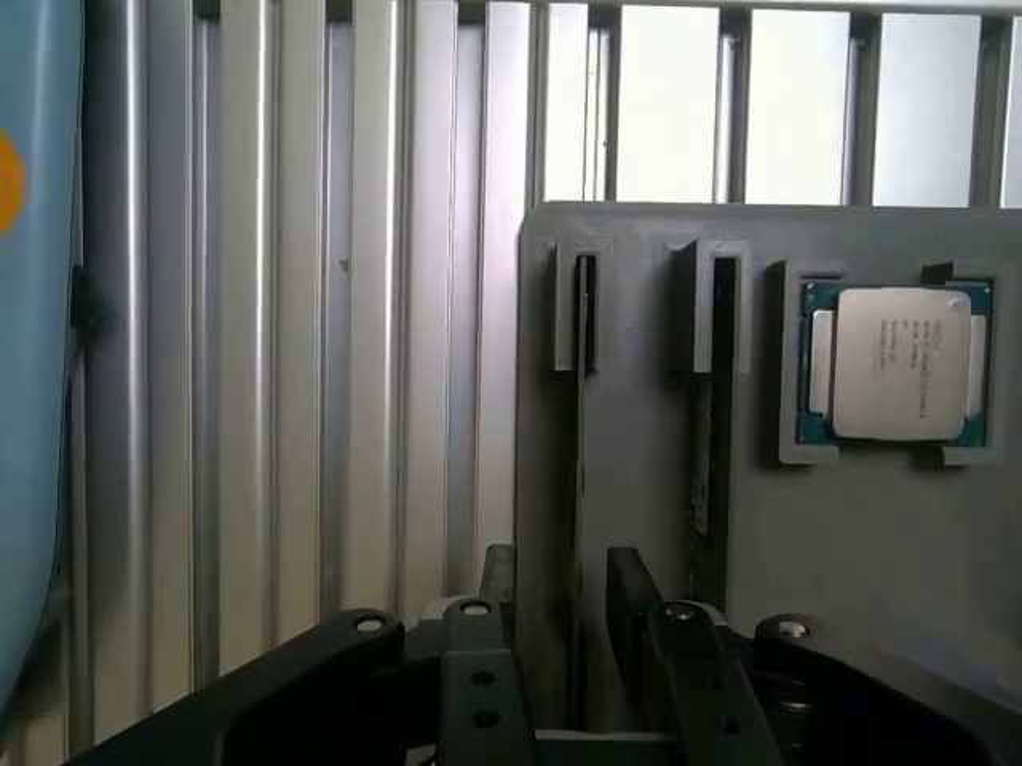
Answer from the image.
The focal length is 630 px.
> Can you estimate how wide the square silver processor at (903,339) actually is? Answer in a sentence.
To grasp the square silver processor at (903,339), the gripper must open about 3.8 centimeters.
